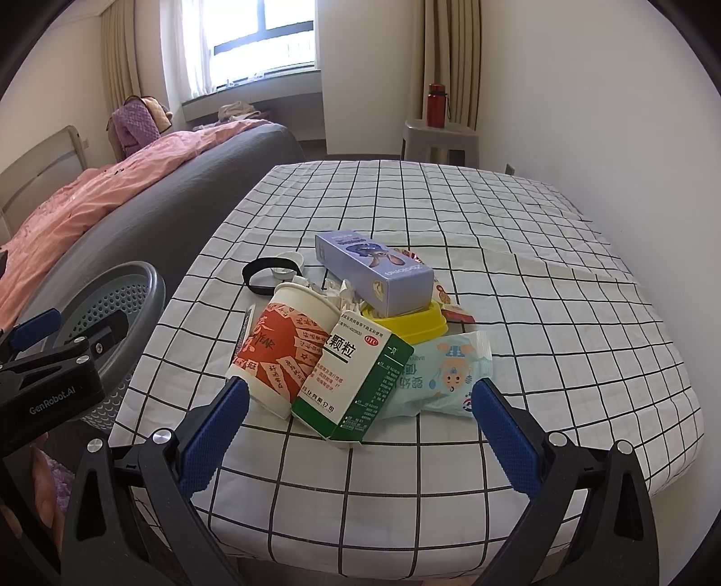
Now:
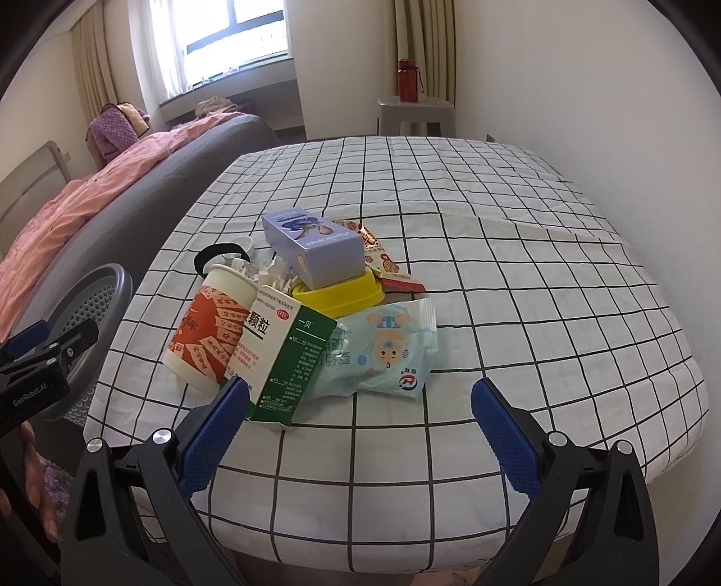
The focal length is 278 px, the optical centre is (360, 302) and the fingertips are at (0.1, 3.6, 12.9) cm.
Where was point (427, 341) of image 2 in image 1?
[484, 369]
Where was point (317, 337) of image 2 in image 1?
[398, 362]
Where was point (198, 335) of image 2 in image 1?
[274, 354]
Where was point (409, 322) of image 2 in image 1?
[471, 352]
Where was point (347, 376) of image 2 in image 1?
[419, 399]
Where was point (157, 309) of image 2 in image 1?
[198, 317]
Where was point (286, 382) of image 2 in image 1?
[367, 403]
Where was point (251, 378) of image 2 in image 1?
[332, 399]
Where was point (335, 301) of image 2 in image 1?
[409, 329]
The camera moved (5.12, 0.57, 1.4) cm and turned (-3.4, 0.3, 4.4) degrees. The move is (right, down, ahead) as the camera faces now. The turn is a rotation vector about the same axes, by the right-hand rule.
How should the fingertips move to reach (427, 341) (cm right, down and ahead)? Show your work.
In image 1: (484, 369)
Lens distortion: too large to triangulate
Depth by eye ≈ 17.2 cm
Right of the camera = (x − centre x) × depth ÷ focal length = (427 − 360) × 17.2 ÷ 278 = 4.1 cm
Down from the camera = (y − centre y) × depth ÷ focal length = (341 − 302) × 17.2 ÷ 278 = 2.4 cm
Offset = (right, down, depth) − fingertips = (4.1, 2.4, 17.2) − (0.1, 3.6, 12.9) = (4.0, -1.2, 4.3) cm
Would closing now pinch that exact spot? no
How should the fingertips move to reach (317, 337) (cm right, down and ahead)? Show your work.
In image 1: (398, 362)
Lens distortion: small
Corrected for the turn = (398, 362) rotated by (3.4, -0.3, -4.4) degrees = (400, 342)
Shift in x = 400 − 317 = 83 px
Pixels from centre = 400 − 360 = 40 px
Depth = (focal length × move right − pixels from centre × move ahead) ÷ shift = (278 × 5.12 − 40 × 1.4) ÷ 83 = (1423.36 − 56) ÷ 83 = 1367.36 ÷ 83 = 16.5 cm
Right of the camera = (x − centre x) × depth ÷ focal length = (317 − 360) × 16.5 ÷ 278 = -2.6 cm
Down from the camera = (y − centre y) × depth ÷ focal length = (337 − 302) × 16.5 ÷ 278 = 2.1 cm
Offset = (right, down, depth) − fingertips = (-2.6, 2.1, 16.5) − (0.1, 3.6, 12.9) = (-2.7, -1.5, 3.6) cm
Would closing now pinch that exact spot? no
